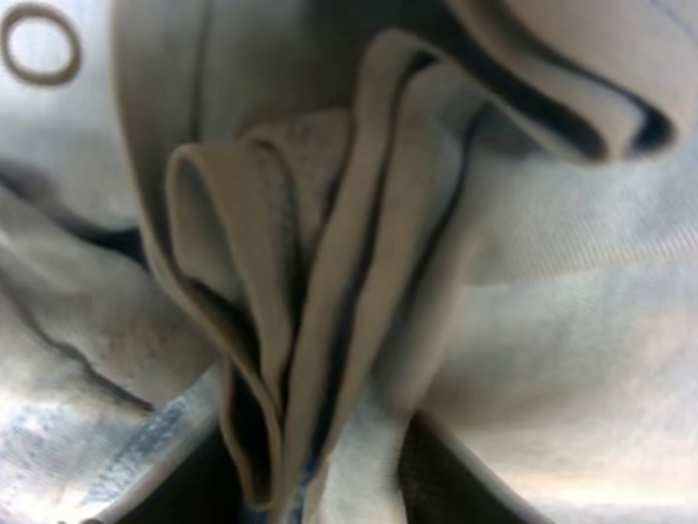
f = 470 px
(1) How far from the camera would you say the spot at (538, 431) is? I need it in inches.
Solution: The depth is 3.9 in.
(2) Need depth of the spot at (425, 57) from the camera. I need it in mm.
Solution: About 80 mm.
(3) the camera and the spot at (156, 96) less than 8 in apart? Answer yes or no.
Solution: Yes.
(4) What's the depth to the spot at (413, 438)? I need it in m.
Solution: Maybe 0.083 m.
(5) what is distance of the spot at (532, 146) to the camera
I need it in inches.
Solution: It's 3.3 in away.
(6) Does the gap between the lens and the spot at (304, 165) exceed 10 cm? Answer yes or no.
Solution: No.
